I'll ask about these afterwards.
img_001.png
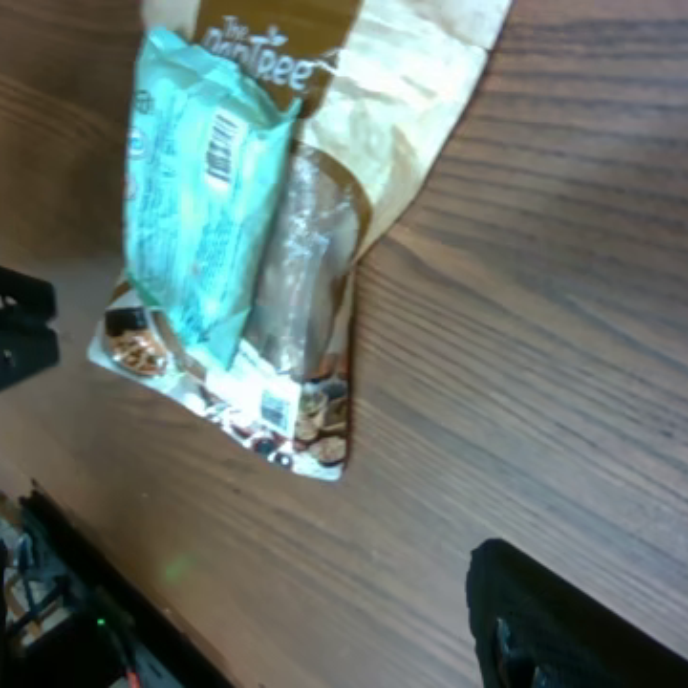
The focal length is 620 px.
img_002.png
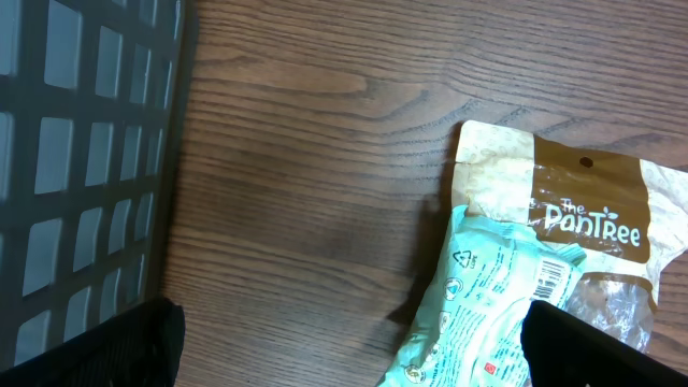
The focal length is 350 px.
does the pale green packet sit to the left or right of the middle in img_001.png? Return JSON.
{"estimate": "left"}
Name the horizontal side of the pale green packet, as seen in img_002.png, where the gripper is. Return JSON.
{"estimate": "left"}
